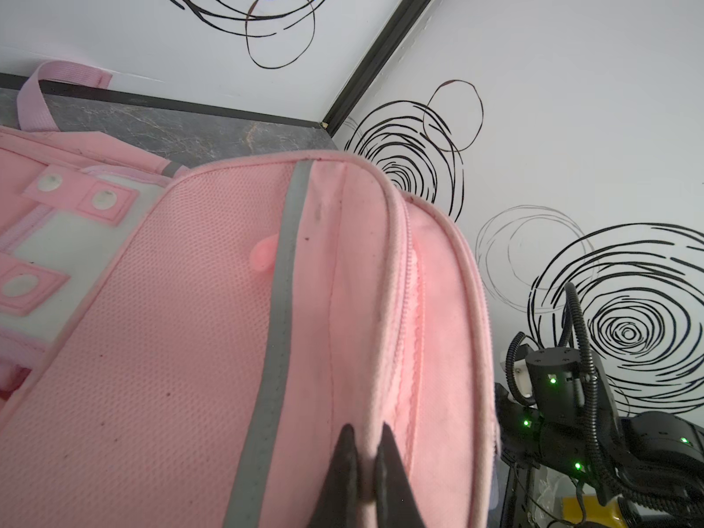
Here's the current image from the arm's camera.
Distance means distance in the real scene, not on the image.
The Euclidean distance from point x=130, y=24 to point x=536, y=507 measures 842 millimetres.
The Euclidean distance from point x=402, y=387 to point x=30, y=316 measures 229 millimetres.
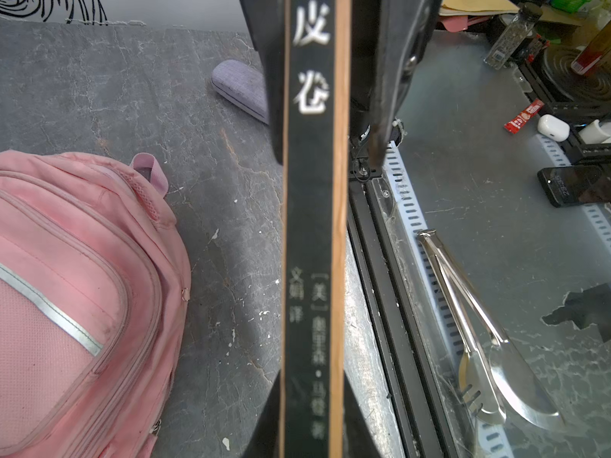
The Euclidean distance from point x=497, y=71 to point x=477, y=34 measures 128 millimetres.
The Euclidean distance from point x=222, y=353 to point x=473, y=165 measures 509 millimetres.
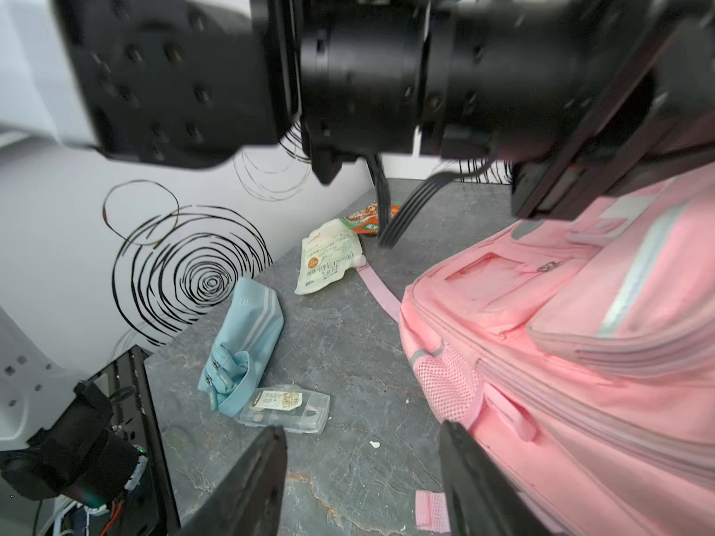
The Euclidean distance from point x=508, y=303 to point x=594, y=388 measures 86 millimetres.
The Euclidean distance from point x=154, y=294 to point x=307, y=439 measures 488 millimetres.
